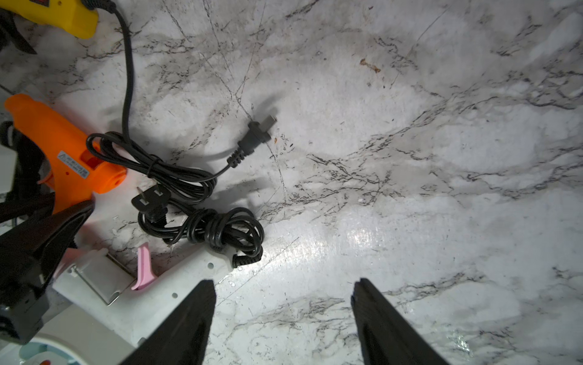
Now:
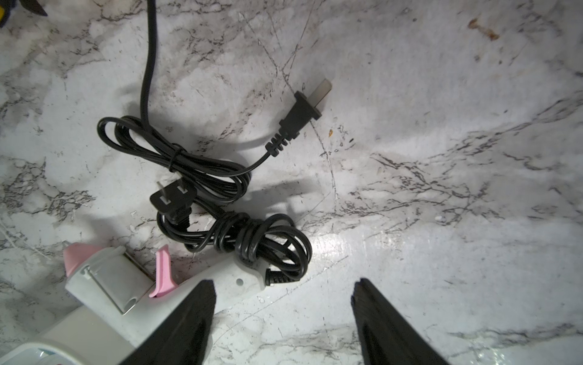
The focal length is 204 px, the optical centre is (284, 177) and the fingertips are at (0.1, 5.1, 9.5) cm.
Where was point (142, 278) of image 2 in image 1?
[125, 275]
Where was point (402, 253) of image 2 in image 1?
[338, 231]
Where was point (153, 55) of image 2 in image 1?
[131, 85]
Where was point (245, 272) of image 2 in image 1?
[214, 257]
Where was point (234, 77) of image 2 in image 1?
[198, 100]
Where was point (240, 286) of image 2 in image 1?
[210, 269]
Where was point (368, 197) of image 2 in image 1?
[309, 188]
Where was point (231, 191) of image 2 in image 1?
[199, 193]
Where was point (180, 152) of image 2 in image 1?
[157, 162]
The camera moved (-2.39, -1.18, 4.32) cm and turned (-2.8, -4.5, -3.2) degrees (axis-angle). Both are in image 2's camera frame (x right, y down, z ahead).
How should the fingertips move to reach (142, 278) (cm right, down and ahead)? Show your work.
In image 1: (125, 275)
Lens distortion: small
Corrected for the turn = (125, 275) rotated by (2.8, 4.5, 3.2) degrees = (148, 250)
Parallax in y = 250 - 278 = -28 px
Pixels from centre = 250 - 177 = 73 px
Depth = (focal length * move down - pixels from centre * move ahead) / parallax = (204 * (-1.18) - 73 * 4.32) / (-28) = (-240.72 - 315.36) / (-28) = -556.08 / (-28) = 19.9 cm
Right of the camera: about -13.8 cm
Down from the camera: about 9.2 cm
Offset = (right, down, depth) - fingertips = (-13.8, 9.2, 19.9) - (0.1, 5.1, 9.5) = (-13.9, 4.1, 10.4) cm
Would closing now pinch that exact spot? no
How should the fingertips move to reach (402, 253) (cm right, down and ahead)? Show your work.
In image 1: (338, 231)
Lens distortion: small
Corrected for the turn = (338, 231) rotated by (2.8, 4.5, 3.2) degrees = (352, 225)
Parallax in x = 352 - 402 = -50 px
Pixels from centre = 352 - 284 = 68 px
Depth = (focal length * move right - pixels from centre * move ahead) / parallax = (204 * (-2.39) - 68 * 4.32) / (-50) = (-487.56 - 293.76) / (-50) = -781.32 / (-50) = 15.6 cm
Right of the camera: about 9.0 cm
Down from the camera: about 5.4 cm
Offset = (right, down, depth) - fingertips = (9.0, 5.4, 15.6) - (0.1, 5.1, 9.5) = (8.9, 0.3, 6.1) cm
Would closing now pinch that exact spot? no
